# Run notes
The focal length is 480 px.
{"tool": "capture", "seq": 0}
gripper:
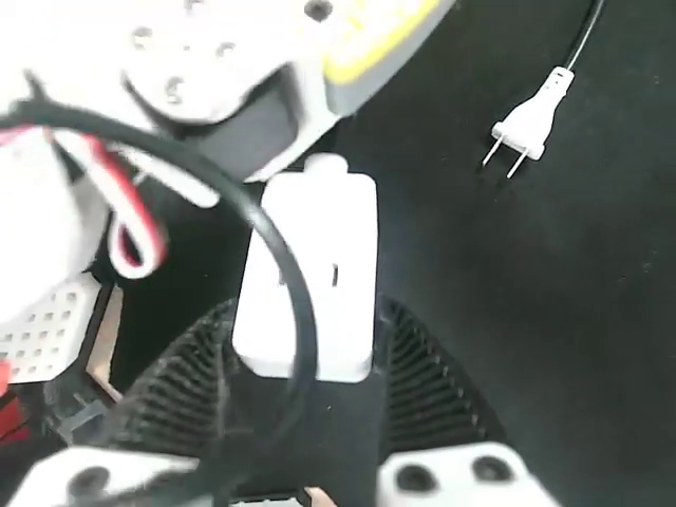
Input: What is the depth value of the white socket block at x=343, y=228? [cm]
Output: 12.8
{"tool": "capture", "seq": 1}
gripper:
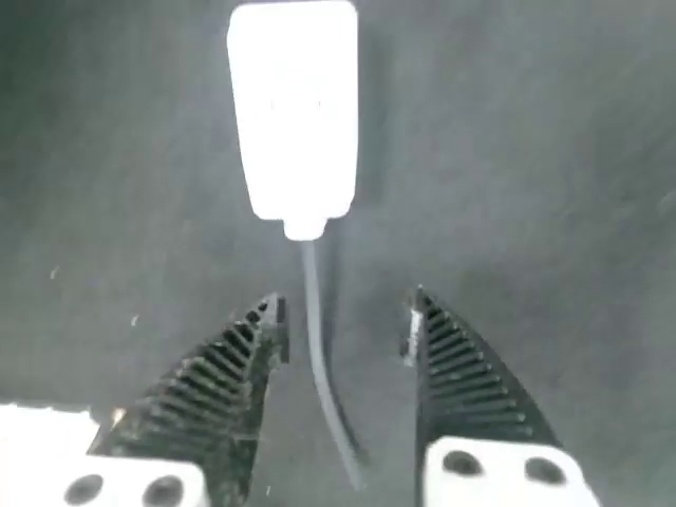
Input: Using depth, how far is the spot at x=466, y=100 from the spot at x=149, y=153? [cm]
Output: 9.6
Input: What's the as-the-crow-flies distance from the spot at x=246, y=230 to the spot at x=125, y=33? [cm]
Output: 6.6
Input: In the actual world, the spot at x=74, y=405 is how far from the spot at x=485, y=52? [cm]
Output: 20.4
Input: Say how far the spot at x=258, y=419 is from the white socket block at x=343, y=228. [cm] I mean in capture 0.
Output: 17.9
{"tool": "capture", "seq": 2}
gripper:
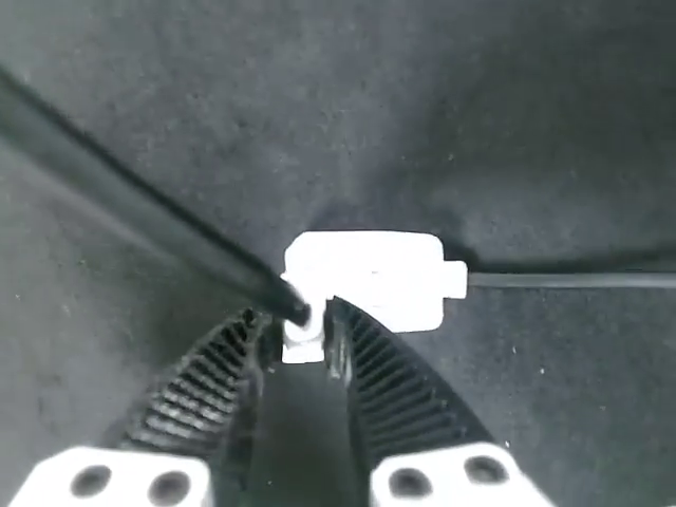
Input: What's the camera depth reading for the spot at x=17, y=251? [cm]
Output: 22.1
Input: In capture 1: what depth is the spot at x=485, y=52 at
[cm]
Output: 13.0
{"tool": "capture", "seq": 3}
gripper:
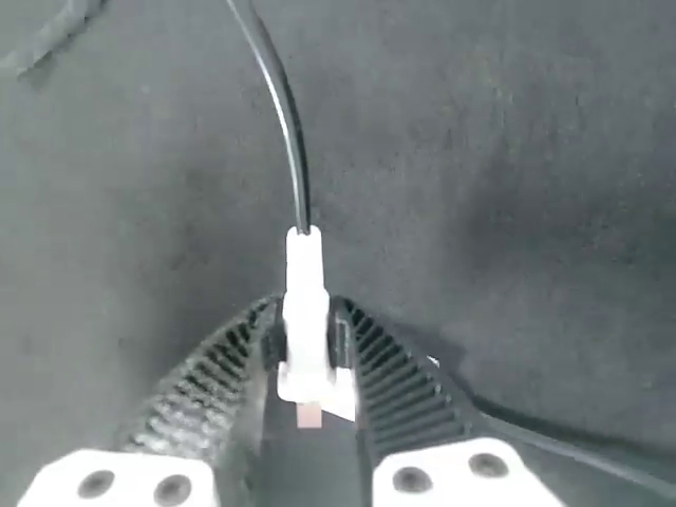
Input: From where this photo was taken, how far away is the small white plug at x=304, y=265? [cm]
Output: 12.6
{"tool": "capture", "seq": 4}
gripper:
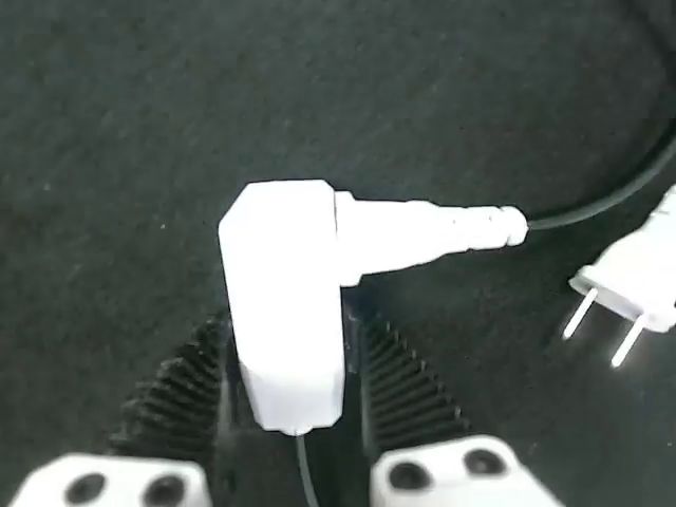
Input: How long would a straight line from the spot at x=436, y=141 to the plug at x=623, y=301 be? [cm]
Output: 6.0
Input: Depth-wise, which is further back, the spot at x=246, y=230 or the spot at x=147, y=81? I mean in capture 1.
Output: spot at x=246, y=230
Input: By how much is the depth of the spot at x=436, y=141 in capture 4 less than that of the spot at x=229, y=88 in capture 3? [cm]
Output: 9.6
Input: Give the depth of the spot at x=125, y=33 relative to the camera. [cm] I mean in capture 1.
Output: 13.3
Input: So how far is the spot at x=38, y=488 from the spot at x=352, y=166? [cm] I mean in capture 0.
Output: 18.6
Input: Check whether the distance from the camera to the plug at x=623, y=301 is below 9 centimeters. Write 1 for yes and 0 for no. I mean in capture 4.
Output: 0
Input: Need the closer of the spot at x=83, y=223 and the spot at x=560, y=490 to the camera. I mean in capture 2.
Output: spot at x=560, y=490
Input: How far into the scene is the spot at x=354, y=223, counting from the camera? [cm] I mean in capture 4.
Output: 10.2
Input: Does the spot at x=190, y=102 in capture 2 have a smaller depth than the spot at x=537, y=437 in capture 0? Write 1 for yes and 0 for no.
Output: 1
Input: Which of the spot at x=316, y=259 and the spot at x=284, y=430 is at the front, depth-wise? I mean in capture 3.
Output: spot at x=316, y=259
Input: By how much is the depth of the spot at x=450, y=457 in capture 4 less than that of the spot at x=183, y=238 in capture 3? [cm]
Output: 13.5
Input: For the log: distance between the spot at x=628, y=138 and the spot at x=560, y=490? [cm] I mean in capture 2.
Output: 12.3
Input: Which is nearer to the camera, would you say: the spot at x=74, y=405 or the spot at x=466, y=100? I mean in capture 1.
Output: spot at x=466, y=100
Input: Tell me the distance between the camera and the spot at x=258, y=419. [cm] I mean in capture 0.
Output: 26.8
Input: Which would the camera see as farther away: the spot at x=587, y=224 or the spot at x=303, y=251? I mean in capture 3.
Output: spot at x=587, y=224
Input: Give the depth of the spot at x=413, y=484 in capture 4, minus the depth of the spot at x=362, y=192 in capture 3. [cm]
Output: -11.2
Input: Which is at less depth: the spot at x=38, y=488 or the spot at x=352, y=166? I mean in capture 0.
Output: spot at x=38, y=488
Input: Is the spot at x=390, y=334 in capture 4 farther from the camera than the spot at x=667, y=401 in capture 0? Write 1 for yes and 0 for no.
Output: 0
